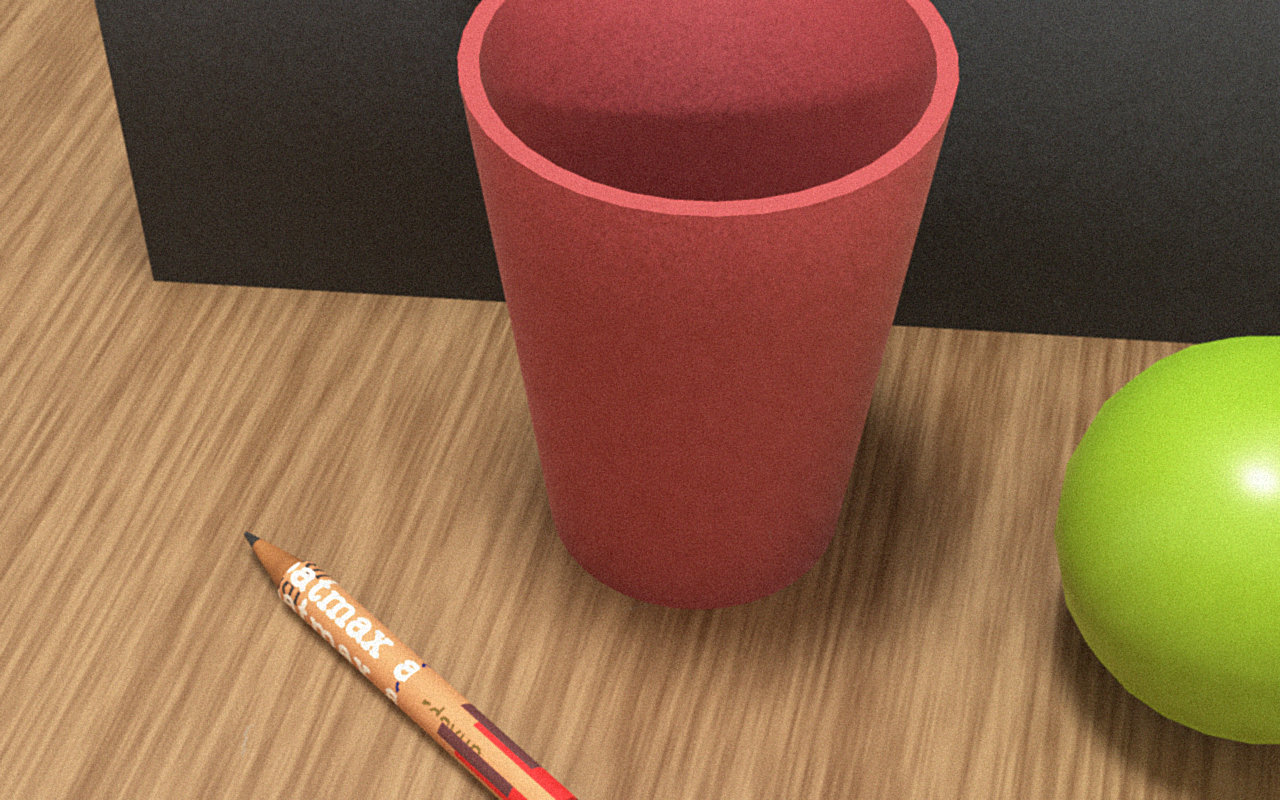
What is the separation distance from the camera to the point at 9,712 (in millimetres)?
337

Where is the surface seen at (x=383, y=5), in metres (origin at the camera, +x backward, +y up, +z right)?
(-0.360, 0.066, -0.043)

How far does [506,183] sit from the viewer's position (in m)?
0.29

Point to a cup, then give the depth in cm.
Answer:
[703,307], 29.4 cm

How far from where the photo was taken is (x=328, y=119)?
378mm

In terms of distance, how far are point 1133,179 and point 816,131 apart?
6.5 cm

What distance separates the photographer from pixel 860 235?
0.29 m

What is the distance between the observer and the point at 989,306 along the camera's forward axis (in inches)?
15.57

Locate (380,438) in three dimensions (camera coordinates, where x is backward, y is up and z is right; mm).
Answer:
(-380, -7, -46)

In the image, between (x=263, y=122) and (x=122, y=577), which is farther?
(x=263, y=122)

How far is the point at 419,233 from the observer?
0.40 metres

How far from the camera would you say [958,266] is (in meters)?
0.39

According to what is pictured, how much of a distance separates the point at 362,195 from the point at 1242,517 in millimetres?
171

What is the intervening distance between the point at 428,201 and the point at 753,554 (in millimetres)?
95

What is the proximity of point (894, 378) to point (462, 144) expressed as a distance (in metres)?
0.09

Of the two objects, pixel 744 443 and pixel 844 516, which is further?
pixel 844 516

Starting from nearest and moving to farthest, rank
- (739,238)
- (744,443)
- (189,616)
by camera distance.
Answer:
1. (739,238)
2. (744,443)
3. (189,616)

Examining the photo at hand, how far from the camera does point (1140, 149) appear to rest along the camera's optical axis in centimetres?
36.7
